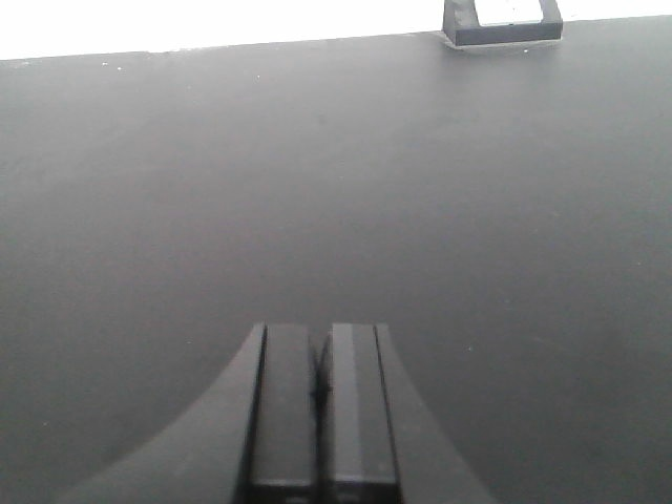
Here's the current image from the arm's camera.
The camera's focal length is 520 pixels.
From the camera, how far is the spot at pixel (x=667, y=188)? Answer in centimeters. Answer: Roughly 40.4 cm.
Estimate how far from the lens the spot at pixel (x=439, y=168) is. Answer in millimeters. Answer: About 451 mm.
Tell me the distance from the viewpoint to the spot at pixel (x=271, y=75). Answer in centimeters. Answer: Around 71.0 cm.
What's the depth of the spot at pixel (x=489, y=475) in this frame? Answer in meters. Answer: Around 0.219 m.
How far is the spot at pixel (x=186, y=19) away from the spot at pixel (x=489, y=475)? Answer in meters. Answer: Roughly 0.852 m.
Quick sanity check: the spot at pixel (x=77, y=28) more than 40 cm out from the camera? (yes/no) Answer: Yes
